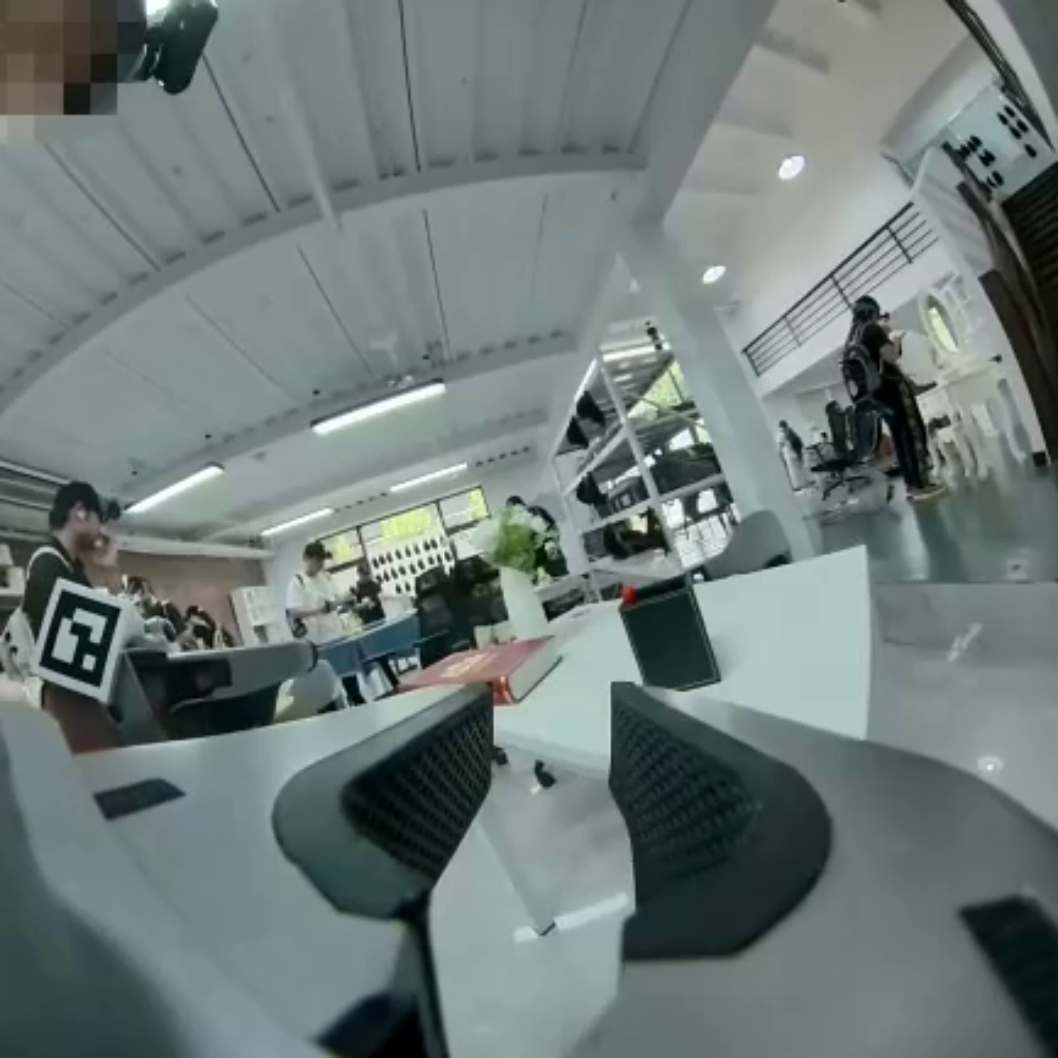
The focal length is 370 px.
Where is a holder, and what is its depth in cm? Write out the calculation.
Pixel: (670, 634)
Edge pixels: (630, 649), (705, 625)
Span in pixels = √((705 - 630)² + (649 - 625)²) = 79 px
Physical span ≈ 8.7 cm
Depth = focal length × physical span / span in pixels = 370 × 8.7 / 79 = 40.7 cm
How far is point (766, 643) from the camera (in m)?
0.415
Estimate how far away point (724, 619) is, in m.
0.561
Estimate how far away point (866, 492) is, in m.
3.450
